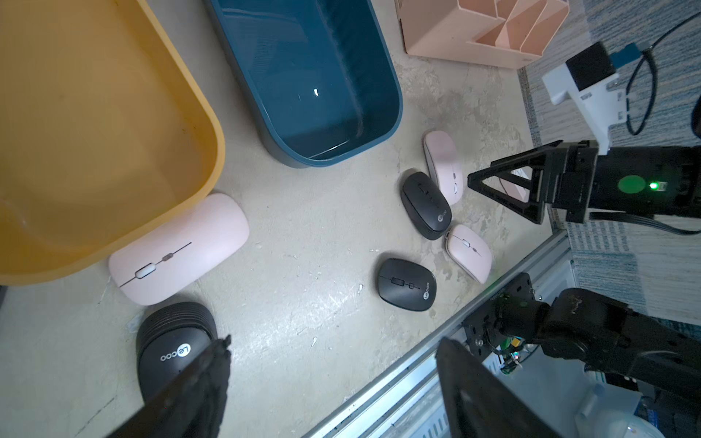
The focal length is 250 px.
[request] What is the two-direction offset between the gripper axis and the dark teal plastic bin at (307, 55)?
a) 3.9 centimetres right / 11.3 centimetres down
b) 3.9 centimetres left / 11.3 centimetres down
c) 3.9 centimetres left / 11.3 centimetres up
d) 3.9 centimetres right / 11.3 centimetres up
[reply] c) 3.9 centimetres left / 11.3 centimetres up
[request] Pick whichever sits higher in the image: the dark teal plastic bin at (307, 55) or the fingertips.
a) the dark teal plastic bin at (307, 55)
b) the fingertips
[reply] a) the dark teal plastic bin at (307, 55)
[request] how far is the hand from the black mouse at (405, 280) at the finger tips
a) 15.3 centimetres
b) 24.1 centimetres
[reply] b) 24.1 centimetres
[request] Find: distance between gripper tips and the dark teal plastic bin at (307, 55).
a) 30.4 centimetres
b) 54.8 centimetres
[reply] a) 30.4 centimetres
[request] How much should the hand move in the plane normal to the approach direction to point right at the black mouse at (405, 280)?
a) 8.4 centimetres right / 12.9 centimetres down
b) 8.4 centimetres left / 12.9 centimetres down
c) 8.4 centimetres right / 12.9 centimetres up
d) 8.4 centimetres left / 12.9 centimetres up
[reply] a) 8.4 centimetres right / 12.9 centimetres down
